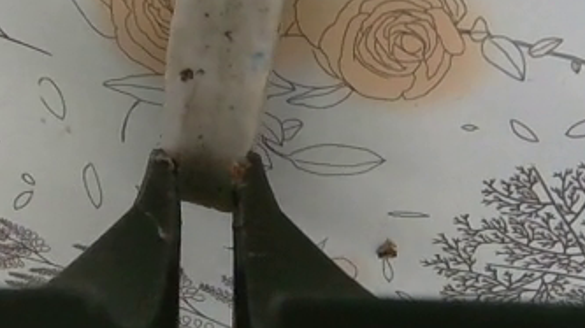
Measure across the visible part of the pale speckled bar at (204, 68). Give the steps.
Real span ≈ 2.0 cm
Opposite edges: (167, 60), (268, 82)
Apparent span = √((268 - 167)² + (82 - 60)²) = 103 px
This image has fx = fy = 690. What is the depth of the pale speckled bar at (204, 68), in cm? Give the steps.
Depth = focal length × real span / apparent span = 690 × 2.0 / 103 = 13.4 cm
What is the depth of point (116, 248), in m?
0.093
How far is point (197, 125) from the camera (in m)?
0.139
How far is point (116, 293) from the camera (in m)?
0.077
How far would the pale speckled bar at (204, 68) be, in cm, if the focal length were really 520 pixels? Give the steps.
Depth = focal length × real span / apparent span = 520 × 2.0 / 103 = 10.1 cm
